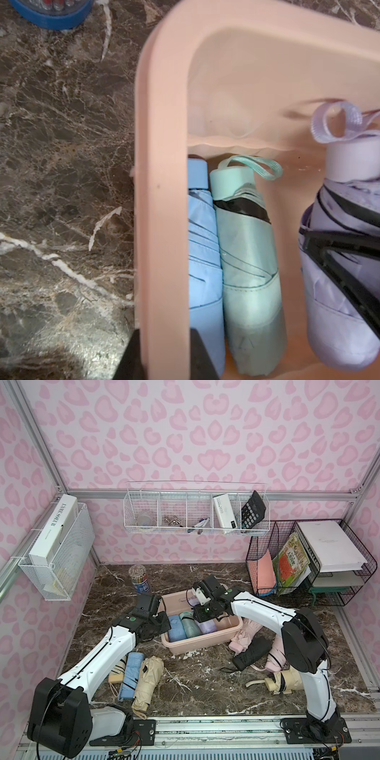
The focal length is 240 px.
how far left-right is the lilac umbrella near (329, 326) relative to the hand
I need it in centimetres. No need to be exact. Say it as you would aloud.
ten centimetres to the right
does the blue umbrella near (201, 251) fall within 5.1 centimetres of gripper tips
no
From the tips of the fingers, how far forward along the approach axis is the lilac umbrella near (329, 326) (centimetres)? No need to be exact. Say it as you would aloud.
four centimetres
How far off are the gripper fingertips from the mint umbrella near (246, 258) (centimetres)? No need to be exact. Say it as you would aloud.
ten centimetres
